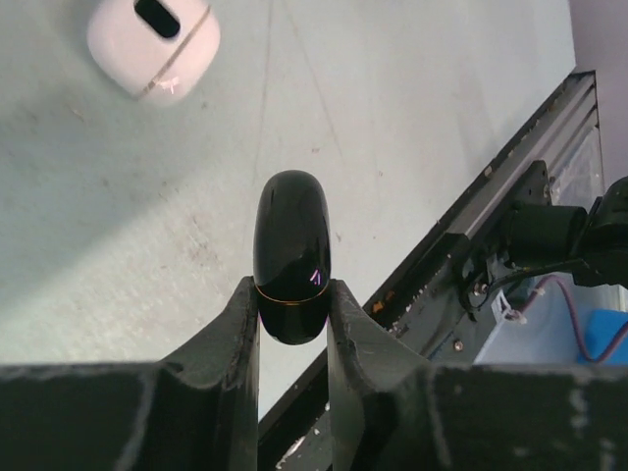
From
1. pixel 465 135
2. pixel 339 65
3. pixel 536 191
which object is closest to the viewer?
pixel 339 65

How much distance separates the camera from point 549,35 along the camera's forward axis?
1.567 ft

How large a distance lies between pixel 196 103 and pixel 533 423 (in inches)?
7.92

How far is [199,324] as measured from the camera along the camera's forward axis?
8.42 inches

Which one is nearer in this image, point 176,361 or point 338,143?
point 176,361

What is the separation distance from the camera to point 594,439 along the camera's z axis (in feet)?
0.102

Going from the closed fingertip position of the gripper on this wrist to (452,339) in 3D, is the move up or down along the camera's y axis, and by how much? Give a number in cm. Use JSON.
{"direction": "down", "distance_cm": 7.3}

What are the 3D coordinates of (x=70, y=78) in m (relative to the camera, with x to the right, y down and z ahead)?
(-0.097, -0.063, 0.165)

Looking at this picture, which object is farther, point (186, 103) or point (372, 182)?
point (372, 182)

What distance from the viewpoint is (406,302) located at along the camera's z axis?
334mm

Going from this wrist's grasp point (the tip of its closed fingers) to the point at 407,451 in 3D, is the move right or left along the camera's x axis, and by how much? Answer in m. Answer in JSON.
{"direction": "right", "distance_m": 0.016}

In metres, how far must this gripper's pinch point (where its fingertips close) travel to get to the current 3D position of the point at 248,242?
0.087

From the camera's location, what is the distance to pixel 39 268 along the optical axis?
6.45 inches

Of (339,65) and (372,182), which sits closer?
(339,65)

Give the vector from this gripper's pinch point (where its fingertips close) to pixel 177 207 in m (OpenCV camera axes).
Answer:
(-0.060, -0.031, 0.051)

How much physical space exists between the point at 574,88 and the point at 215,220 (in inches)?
21.39

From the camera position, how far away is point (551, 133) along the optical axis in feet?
1.636

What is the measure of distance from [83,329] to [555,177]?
0.523 metres

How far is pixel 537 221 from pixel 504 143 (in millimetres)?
89

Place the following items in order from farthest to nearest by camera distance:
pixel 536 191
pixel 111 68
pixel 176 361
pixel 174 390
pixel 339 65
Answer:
pixel 536 191 > pixel 339 65 > pixel 111 68 > pixel 176 361 > pixel 174 390

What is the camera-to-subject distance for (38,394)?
0.033 m

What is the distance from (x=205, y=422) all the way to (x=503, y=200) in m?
0.417

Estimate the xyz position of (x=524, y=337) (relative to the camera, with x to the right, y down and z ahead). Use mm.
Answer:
(246, 119, 495)

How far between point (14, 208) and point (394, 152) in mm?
235

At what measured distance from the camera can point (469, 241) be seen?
0.380 m

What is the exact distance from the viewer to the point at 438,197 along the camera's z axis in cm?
35.2

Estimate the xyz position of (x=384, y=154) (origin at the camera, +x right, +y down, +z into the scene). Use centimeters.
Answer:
(5.0, -5.7, 30.0)
